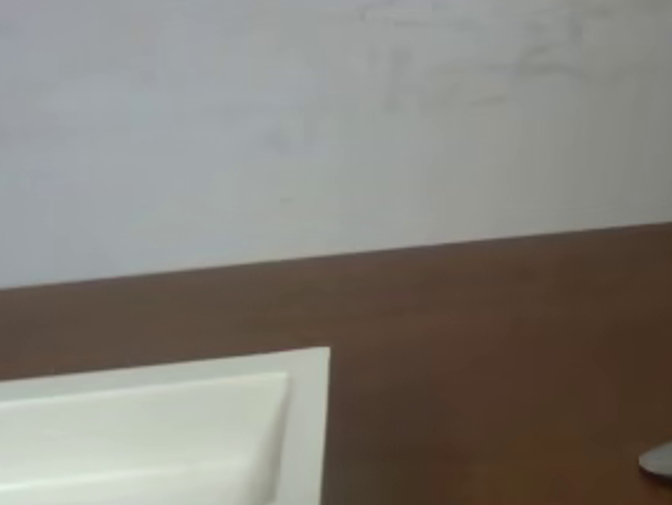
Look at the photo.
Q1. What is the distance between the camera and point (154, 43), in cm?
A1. 58.6 cm.

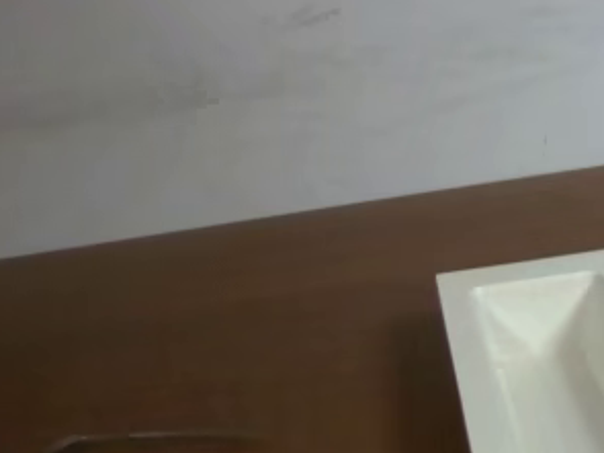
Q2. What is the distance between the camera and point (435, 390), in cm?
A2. 37.4 cm.

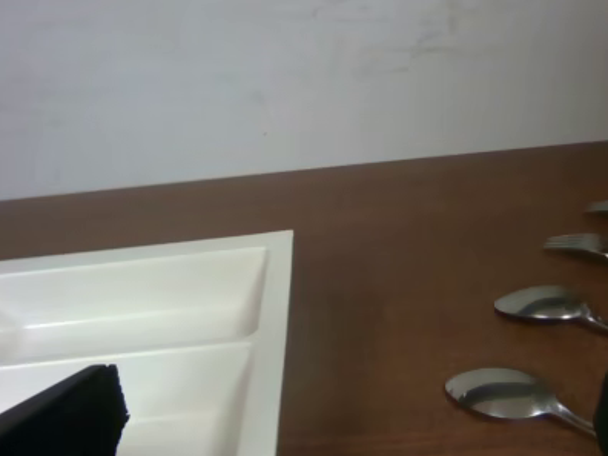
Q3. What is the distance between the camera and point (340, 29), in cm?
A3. 55.2 cm.

